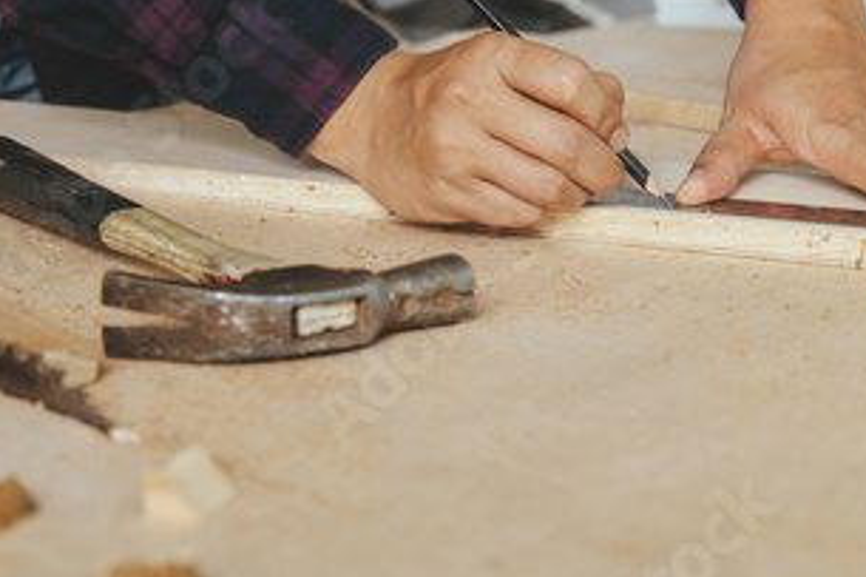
what depth is the carpentry tool near (217, 271) at
Answer: ~78.9 cm
Say the depth of the hammer head.
Answer: ~74.1 cm
Work out how far pixel (308, 325) is from the camera's viewpoint.
Answer: ~74.9 cm
I want to know how far the pencil is from the camera.
Answer: ~93.9 cm
Please identify which of pixel (302, 58) and pixel (694, 427) is nearest the camera.
Answer: pixel (694, 427)
How far is pixel (699, 373) from where the picture was taken?
Answer: ~74.3 cm
